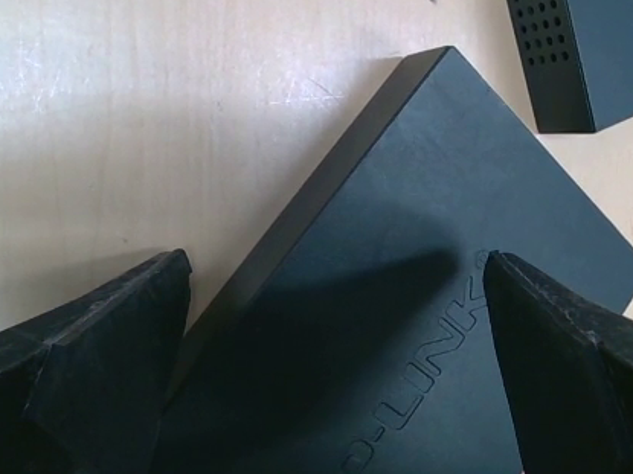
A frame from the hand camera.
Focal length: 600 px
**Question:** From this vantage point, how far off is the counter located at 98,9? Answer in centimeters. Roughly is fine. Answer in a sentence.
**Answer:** The camera is 14 cm from the counter located at 98,9.

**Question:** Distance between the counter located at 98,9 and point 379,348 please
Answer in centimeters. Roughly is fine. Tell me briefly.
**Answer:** Roughly 10 cm in a straight line.

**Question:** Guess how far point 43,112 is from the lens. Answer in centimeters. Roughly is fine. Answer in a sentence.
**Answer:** I'd estimate 14 cm.

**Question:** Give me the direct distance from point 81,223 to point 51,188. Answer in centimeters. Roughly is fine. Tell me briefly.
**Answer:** Around 1 cm, point to point.

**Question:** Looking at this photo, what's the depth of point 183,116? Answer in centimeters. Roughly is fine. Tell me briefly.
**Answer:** Looks like 15 cm.

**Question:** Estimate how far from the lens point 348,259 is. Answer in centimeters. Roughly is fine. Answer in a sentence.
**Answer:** It's 14 cm away.

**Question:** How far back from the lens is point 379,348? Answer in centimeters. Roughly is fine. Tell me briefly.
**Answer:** 15 cm, roughly.

